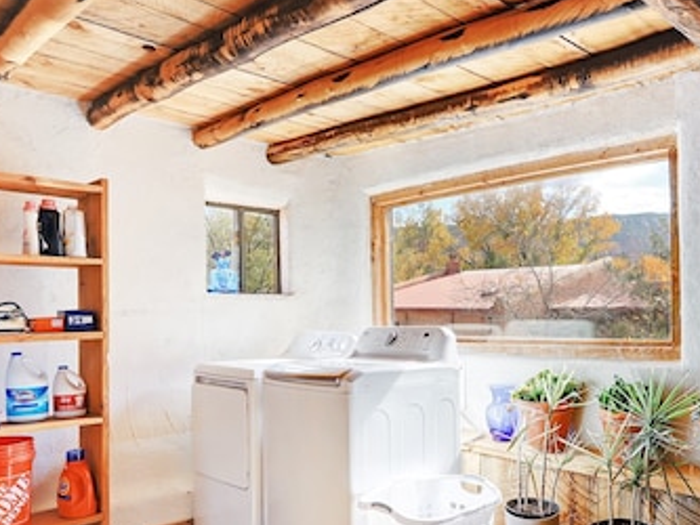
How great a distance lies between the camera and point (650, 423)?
2.06 m

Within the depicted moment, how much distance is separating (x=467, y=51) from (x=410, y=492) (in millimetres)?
1686

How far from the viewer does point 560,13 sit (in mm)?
1882

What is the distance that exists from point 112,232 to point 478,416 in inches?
79.8

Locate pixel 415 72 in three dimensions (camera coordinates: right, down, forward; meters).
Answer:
(0.26, -0.70, 2.37)

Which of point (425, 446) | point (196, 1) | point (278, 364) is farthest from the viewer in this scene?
point (278, 364)

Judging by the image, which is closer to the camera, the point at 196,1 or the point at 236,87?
the point at 196,1

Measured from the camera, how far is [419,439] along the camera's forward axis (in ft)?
8.44

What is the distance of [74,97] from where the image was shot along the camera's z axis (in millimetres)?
3117

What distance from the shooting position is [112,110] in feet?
9.65

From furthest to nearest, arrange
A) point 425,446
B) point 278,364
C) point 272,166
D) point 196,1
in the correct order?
1. point 272,166
2. point 278,364
3. point 425,446
4. point 196,1

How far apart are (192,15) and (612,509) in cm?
235

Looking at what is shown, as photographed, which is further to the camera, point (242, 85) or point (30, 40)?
point (242, 85)

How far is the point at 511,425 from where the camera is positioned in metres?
2.93

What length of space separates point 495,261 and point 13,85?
7.64ft

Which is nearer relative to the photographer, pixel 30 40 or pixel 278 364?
pixel 30 40

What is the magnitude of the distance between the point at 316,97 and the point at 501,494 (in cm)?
187

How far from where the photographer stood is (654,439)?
207 centimetres

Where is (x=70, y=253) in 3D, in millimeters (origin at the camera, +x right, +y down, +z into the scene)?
(-1138, -26, 2810)

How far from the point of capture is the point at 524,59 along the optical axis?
8.04ft

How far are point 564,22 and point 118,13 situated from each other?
1.43 meters

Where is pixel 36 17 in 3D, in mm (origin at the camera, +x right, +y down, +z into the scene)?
(-906, -715, 2077)

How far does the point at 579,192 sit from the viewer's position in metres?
2.89
